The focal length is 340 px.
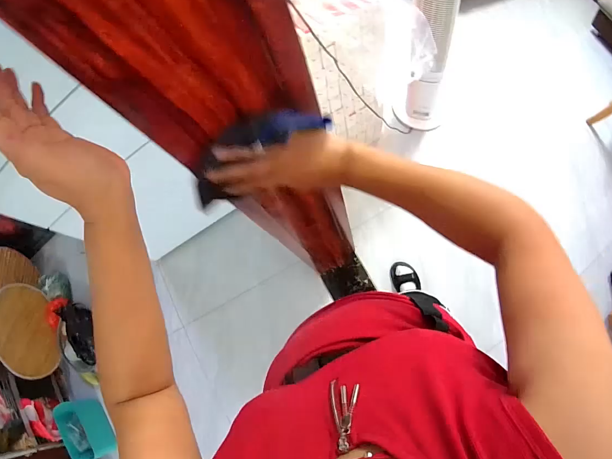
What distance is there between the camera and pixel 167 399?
308mm

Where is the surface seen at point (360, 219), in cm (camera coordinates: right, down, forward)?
(24.2, -4.4, 148.0)

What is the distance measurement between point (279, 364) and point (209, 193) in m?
0.247

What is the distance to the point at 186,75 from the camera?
26.9 cm

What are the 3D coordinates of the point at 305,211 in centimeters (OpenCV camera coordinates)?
(-0.1, -4.0, 77.5)

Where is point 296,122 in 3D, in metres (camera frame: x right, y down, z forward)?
(-0.009, -0.118, 0.360)

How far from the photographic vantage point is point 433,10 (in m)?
0.871

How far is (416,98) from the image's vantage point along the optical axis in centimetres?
145.5

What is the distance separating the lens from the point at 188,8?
208mm

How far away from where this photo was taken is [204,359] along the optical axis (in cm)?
139.9

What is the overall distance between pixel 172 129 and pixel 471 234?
1.096ft

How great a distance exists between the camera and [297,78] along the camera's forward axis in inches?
13.87

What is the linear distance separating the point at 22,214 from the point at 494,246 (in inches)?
51.12

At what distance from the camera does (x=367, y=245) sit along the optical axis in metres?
1.464

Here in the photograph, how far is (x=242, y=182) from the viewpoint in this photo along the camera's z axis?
0.428m

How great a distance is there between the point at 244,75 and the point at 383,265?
1242 millimetres
